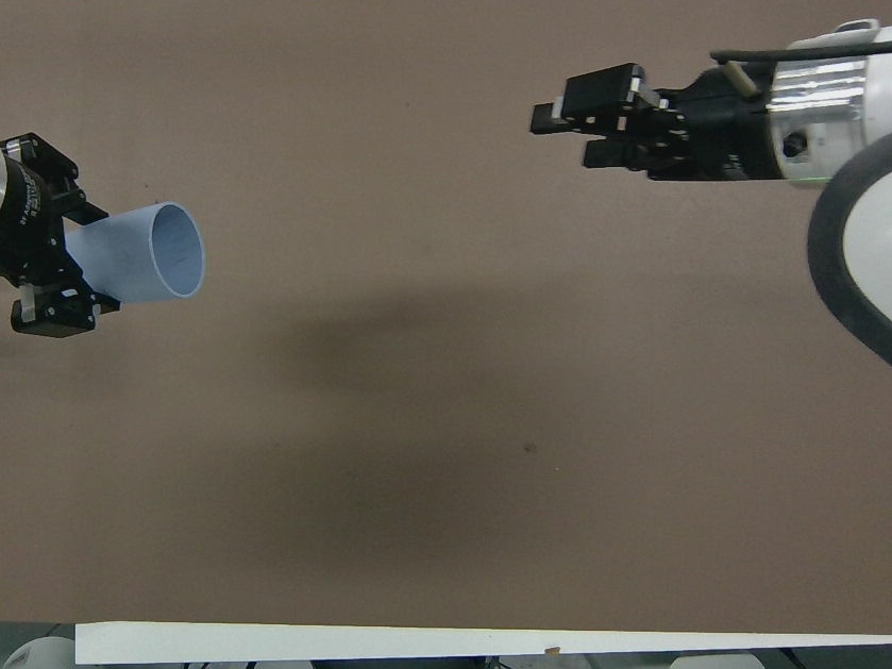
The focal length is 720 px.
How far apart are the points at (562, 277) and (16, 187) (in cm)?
59.7
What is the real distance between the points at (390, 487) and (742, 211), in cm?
52.8
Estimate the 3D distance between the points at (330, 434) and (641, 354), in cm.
37.4
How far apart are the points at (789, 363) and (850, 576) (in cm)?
24.9
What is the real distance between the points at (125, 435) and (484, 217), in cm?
48.9
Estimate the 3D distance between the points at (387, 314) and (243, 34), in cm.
38.3
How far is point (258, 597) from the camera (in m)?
0.817
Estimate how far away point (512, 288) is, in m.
0.852
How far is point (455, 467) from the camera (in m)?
0.836
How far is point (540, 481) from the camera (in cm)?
83.9
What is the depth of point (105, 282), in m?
0.559
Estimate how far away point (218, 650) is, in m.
0.817
